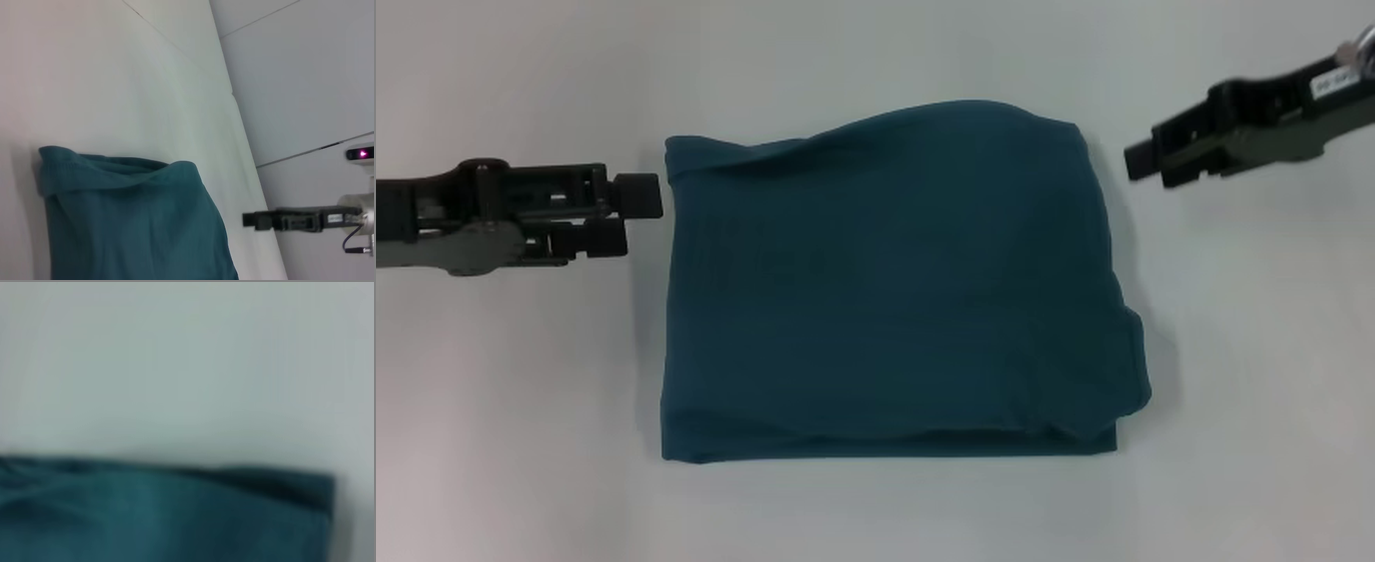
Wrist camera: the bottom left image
> need distance the point at (214, 329) to the point at (139, 417)
(A) 14.8 cm
(B) 10.2 cm
(C) 7.0 cm
C
> Estimate depth: the point at (290, 522).
(A) 27.4 cm
(B) 14.5 cm
A
> Checking: how far is the point at (156, 352) from the point at (11, 296)?
(A) 29.0 cm
(B) 17.2 cm
(C) 10.2 cm
B
